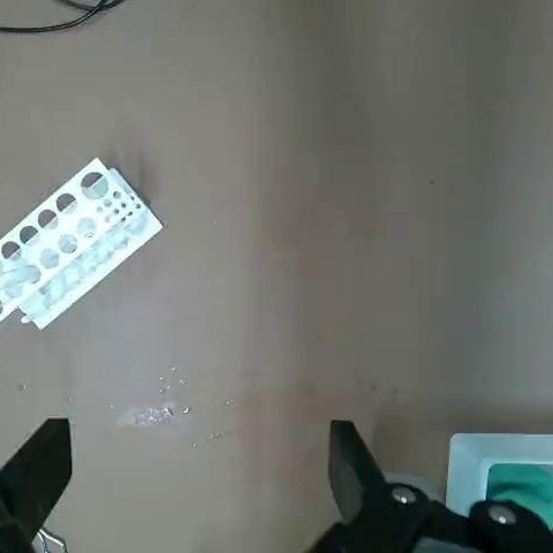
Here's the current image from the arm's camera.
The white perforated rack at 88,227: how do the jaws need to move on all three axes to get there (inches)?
Left by 6 inches, up by 3 inches, forward by 14 inches
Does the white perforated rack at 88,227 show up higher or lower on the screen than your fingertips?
Higher
